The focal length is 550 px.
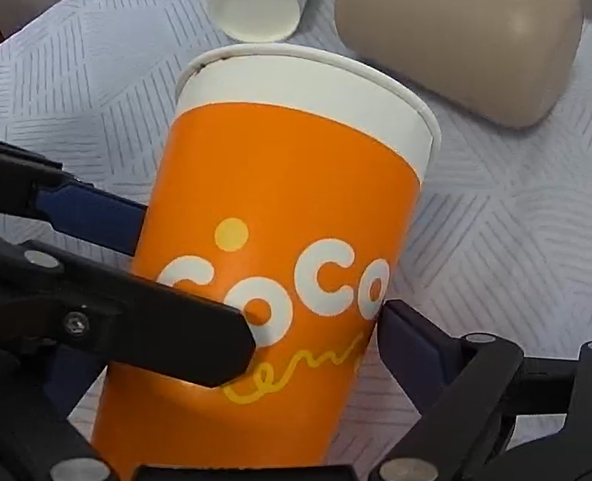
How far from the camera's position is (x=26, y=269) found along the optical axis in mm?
86

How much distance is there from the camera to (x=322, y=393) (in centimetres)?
12.4

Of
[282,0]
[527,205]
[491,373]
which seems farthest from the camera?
[282,0]

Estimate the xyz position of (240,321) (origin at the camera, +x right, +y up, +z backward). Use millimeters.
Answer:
(-11, -16, -110)

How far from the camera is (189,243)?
0.409 ft

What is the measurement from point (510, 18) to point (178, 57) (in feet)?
0.624

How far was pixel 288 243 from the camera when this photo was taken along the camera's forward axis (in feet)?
0.408

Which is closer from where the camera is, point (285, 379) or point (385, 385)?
point (285, 379)

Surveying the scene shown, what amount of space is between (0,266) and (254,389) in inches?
2.28

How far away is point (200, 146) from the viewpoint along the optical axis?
0.130 m

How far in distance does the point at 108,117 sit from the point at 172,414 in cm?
21.3

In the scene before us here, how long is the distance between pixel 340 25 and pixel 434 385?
204 mm

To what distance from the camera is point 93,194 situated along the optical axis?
0.584 feet

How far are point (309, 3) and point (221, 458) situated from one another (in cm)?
28.3

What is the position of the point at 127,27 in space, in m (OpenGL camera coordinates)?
(-0.109, 0.139, -0.335)

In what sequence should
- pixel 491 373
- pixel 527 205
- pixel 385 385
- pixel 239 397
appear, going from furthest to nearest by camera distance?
pixel 527 205 → pixel 385 385 → pixel 239 397 → pixel 491 373

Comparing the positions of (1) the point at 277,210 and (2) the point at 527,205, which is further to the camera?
(2) the point at 527,205

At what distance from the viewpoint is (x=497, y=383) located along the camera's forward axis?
0.273 feet

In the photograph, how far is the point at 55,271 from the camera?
89 millimetres

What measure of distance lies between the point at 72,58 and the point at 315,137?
0.262 meters

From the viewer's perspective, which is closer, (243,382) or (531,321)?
(243,382)

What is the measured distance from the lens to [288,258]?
12.4 centimetres

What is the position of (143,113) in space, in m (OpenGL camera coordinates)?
(-0.081, 0.067, -0.284)
